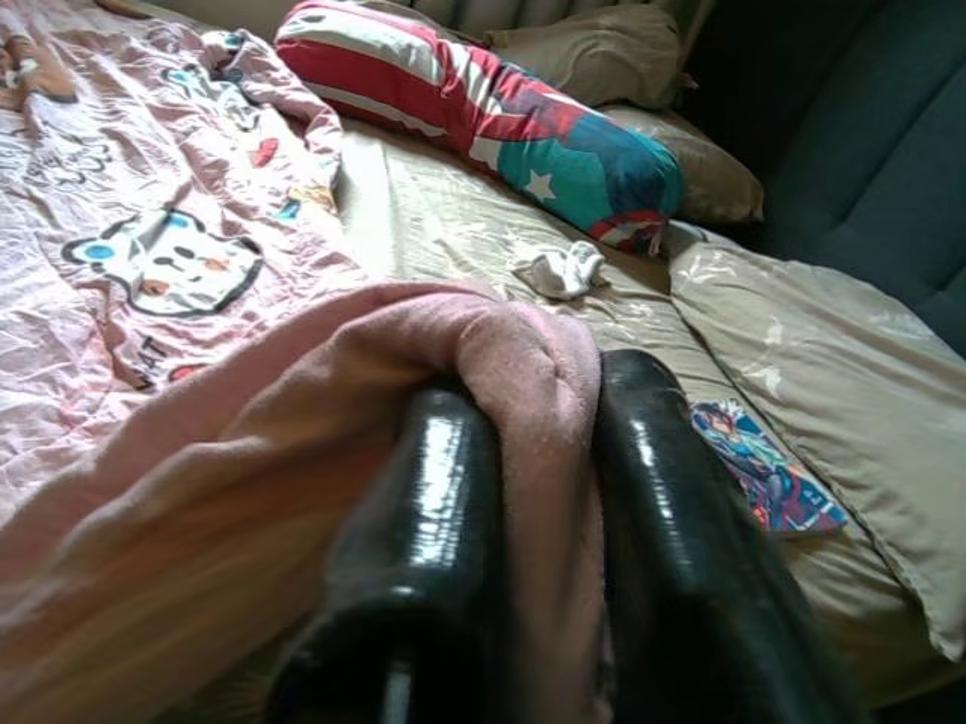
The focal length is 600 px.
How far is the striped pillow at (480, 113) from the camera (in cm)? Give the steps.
Actual span ≈ 19.8 cm
Endpoints: (460, 154), (506, 62)
Apparent span = sqrt((506 - 460)^2 + (154 - 62)^2) = 103 px
Distance from the camera = focal length * actual span / apparent span = 600 * 19.8 / 103 = 115.3 cm
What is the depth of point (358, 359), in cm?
8.9
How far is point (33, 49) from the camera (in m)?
0.88
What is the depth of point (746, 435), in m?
0.77
